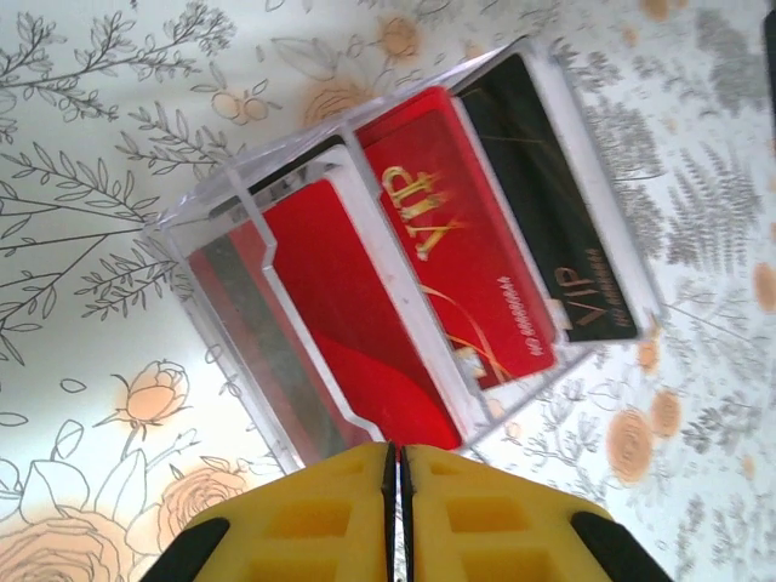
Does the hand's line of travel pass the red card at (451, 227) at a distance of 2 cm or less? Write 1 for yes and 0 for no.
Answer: 0
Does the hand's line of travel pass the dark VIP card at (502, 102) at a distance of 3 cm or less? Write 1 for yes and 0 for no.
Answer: 0
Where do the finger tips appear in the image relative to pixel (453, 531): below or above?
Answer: above
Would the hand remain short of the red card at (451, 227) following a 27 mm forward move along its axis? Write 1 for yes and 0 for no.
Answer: 1
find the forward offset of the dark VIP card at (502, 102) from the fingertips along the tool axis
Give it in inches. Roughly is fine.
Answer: 3
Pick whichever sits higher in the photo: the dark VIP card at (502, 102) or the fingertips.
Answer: the dark VIP card at (502, 102)
